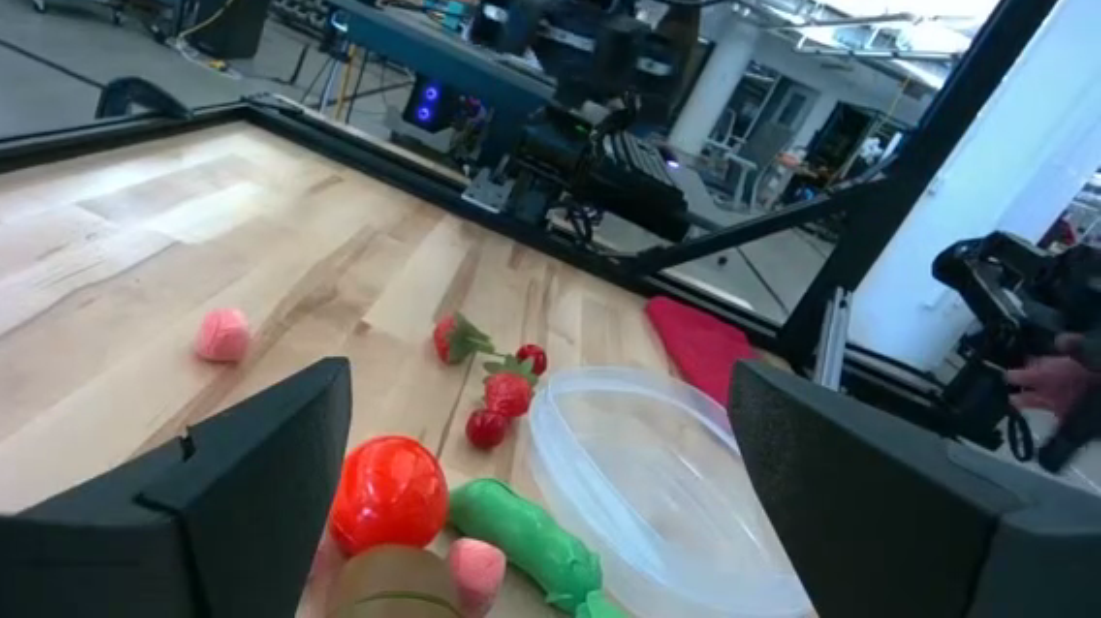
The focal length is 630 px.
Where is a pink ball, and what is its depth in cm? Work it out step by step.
Pixel: (223, 336)
Edge pixels: (196, 335), (251, 335)
Size in the image = 251 - 196 = 55 px
True size ≈ 3.2 cm
Depth = focal length * true size / size in the image = 630 * 3.2 / 55 = 36.7 cm
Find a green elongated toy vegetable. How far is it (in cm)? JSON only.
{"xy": [495, 518], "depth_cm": 33.1}
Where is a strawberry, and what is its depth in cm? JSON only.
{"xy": [487, 423], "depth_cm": 41.4}
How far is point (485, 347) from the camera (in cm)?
50.8
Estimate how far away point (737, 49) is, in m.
4.520
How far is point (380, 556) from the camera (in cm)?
25.2
